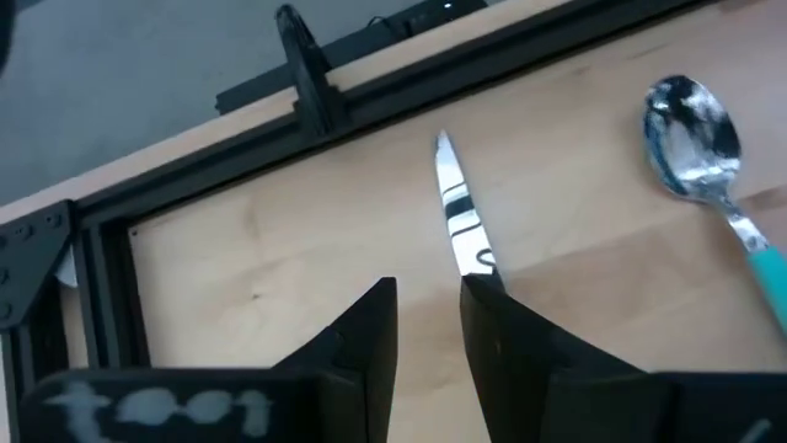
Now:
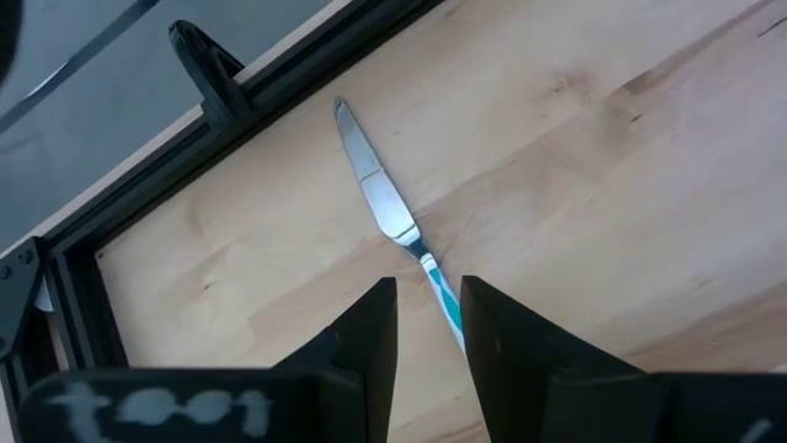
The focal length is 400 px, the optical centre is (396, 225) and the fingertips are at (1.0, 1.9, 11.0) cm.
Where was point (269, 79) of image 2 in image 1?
[375, 93]
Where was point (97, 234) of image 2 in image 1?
[140, 212]
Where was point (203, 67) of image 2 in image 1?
[308, 63]
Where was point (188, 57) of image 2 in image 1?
[294, 47]
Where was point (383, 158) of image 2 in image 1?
[479, 207]
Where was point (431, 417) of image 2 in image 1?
out of view
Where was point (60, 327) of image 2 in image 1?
[83, 309]
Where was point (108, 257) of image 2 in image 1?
[144, 237]
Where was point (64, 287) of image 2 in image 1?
[95, 264]
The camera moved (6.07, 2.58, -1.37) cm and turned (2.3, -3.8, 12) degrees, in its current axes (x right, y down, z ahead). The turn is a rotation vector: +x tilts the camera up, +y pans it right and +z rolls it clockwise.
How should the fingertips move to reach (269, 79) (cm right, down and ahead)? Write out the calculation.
Same point in image 1: (375, 93)
Lens distortion: small
Without the rotation = (375, 93) rotated by (-2.3, 3.8, -12) degrees = (377, 115)
Disparity in x = 377 - 269 = 108 px
Pixels from centre = 377 - 396 = -19 px
Depth = (focal length * move right - pixels from centre * move ahead) / disparity = (400 * 6.07 - (-19) * (-1.37)) / 108 = (2428 - 26.03) / 108 = 2401.97 / 108 = 22.2 cm
Right of the camera = (x - centre x) * depth / focal length = (269 - 396) * 22.2 / 400 = -7.0 cm
Down from the camera = (y - centre y) * depth / focal length = (79 - 225) * 22.2 / 400 = -8.1 cm
Offset = (right, down, depth) - fingertips = (-7.0, -8.1, 22.2) - (1.0, 1.9, 11.0) = (-8.0, -10.0, 11.2) cm
Between the fingers? no
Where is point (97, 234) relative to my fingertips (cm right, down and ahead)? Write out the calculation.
Same point in image 1: (140, 212)
Lens distortion: small
Without the rotation = (140, 212) rotated by (-2.3, 3.8, -12) degrees = (180, 277)
Disparity in x = 180 - 97 = 83 px
Pixels from centre = 180 - 396 = -216 px
Depth = (focal length * move right - pixels from centre * move ahead) / disparity = (400 * 6.07 - (-216) * (-1.37)) / 83 = (2428 - 295.92) / 83 = 2132.08 / 83 = 25.7 cm
Right of the camera ≈ -19.5 cm
Down from the camera ≈ 0.6 cm
Offset = (right, down, depth) - fingertips = (-19.5, 0.6, 25.7) - (1.0, 1.9, 11.0) = (-20.5, -1.3, 14.7) cm
Between the fingers? no
